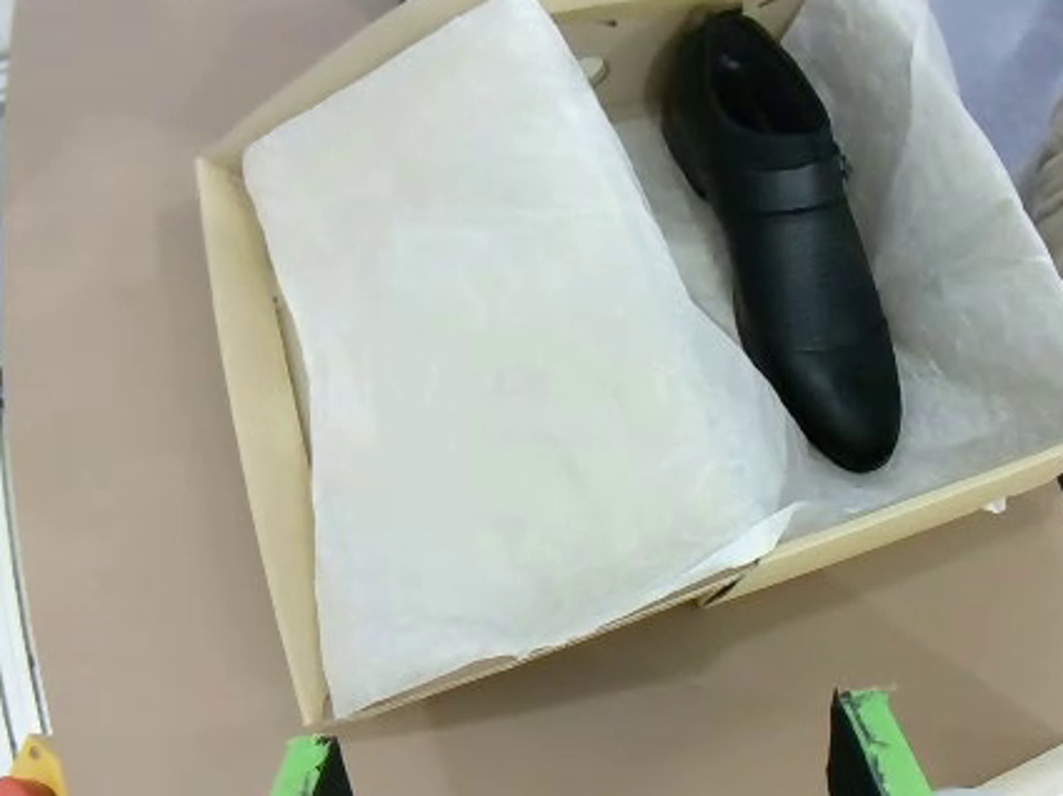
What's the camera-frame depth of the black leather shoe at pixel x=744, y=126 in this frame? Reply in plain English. The photo places the black leather shoe at pixel x=744, y=126 at a depth of 49.4 cm.
